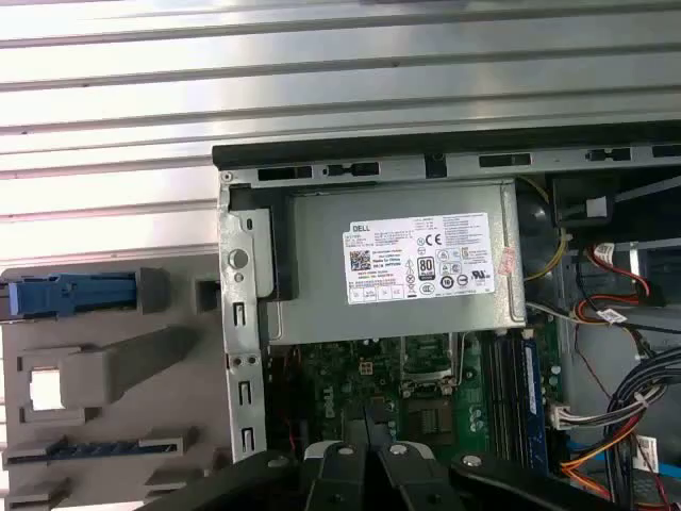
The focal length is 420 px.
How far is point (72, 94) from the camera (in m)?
0.380
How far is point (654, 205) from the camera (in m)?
0.269
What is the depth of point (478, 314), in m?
0.221
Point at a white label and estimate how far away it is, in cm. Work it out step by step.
Pixel: (415, 258)
Endpoints: (345, 264), (490, 252)
Apparent span = √((490 − 345)² + (264 − 252)²) = 145 px
Actual span ≈ 7.7 cm
Depth = focal length × actual span ÷ apparent span = 420 × 7.7 ÷ 145 = 22.3 cm
